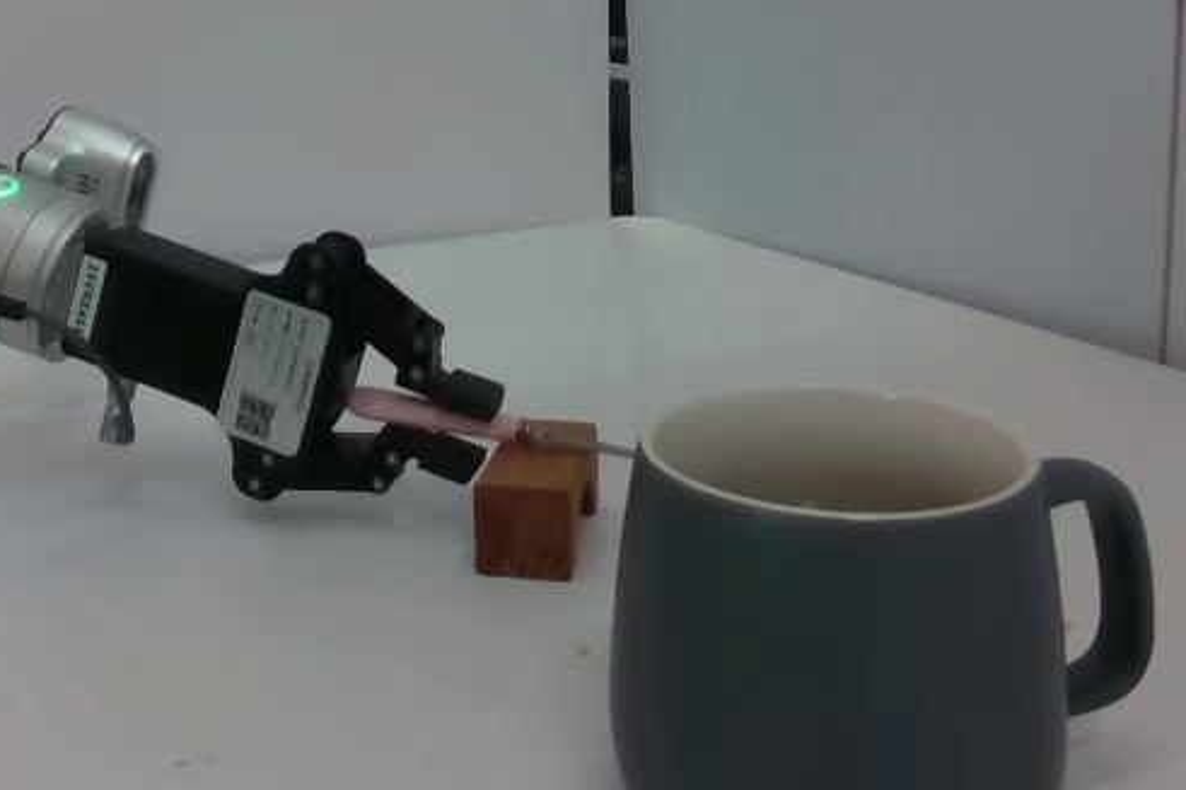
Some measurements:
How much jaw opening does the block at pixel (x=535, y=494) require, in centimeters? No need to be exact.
3 cm
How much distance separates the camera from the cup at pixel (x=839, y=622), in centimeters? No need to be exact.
27 cm
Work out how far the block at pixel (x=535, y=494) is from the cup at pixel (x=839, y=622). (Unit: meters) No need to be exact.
0.17 m
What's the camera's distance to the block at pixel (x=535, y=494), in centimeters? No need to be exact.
44 cm
